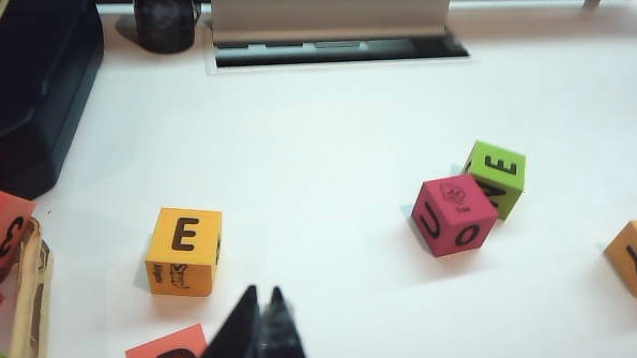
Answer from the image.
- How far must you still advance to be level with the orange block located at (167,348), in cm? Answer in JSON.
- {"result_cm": 13.9}
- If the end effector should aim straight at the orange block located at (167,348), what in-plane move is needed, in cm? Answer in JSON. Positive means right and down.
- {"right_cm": -8.5, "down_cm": 21.2}
